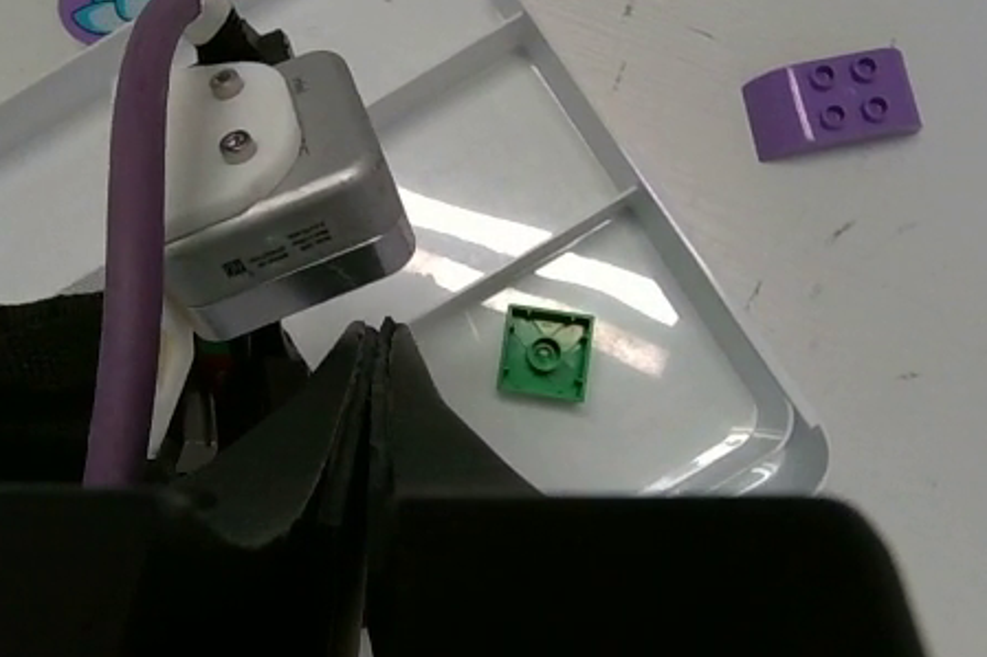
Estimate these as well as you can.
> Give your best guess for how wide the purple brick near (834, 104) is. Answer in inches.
Around 1.4 in across.
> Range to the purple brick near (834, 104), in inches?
Its depth is about 12.7 in.
